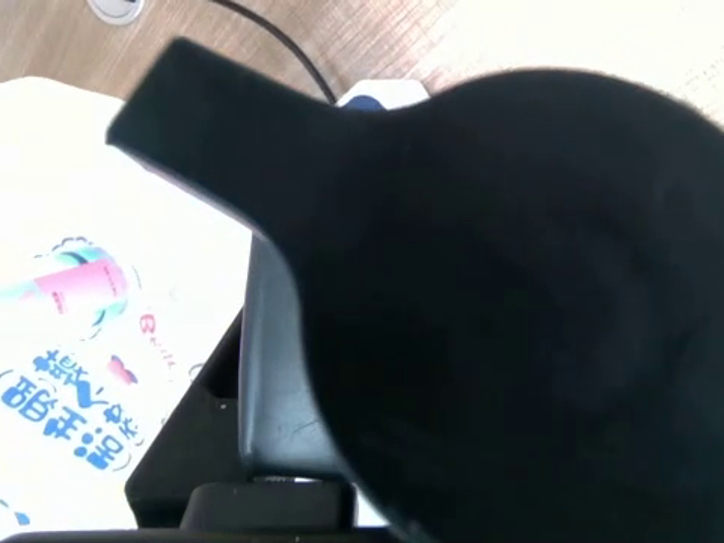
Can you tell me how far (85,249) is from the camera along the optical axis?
36.1 cm

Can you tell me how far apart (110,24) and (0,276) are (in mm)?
186

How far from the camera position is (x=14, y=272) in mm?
324

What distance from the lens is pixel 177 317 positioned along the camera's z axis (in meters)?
0.402

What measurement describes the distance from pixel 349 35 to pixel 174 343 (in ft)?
0.890

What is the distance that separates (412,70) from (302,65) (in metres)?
0.072

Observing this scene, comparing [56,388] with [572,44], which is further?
[56,388]

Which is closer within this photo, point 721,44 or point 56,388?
point 721,44

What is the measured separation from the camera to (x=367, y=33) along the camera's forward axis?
28.5 cm

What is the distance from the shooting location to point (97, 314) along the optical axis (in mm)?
366

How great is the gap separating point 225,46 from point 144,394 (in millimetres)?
278

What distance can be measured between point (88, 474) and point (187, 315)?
131 millimetres

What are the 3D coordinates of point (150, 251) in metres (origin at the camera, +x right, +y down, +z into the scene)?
(-0.155, -0.015, 0.380)

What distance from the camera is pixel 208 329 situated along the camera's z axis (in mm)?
402

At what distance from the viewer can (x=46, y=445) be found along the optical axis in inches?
14.84

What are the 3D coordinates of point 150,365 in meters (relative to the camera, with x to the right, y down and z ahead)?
(-0.172, 0.077, 0.421)

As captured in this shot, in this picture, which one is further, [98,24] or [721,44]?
[98,24]

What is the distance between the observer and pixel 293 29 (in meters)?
0.305

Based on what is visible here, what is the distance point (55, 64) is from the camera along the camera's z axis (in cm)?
39.3

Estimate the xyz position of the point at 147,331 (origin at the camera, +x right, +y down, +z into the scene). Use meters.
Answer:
(-0.167, 0.047, 0.404)

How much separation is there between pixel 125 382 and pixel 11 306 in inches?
4.68
